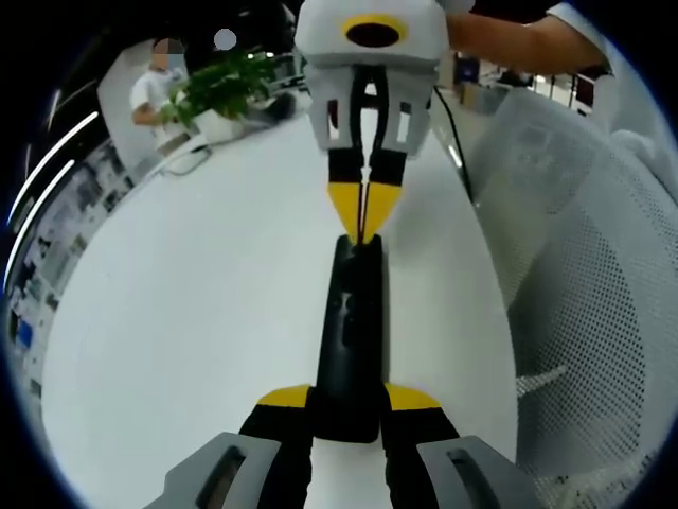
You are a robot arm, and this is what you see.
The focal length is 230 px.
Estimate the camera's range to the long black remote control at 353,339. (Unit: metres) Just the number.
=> 0.133
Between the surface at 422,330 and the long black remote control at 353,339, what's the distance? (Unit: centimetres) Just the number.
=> 4.8
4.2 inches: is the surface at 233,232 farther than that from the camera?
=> Yes
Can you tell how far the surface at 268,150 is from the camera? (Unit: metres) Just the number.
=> 0.389
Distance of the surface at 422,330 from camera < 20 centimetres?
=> Yes
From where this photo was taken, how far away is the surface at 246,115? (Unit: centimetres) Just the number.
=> 46.9
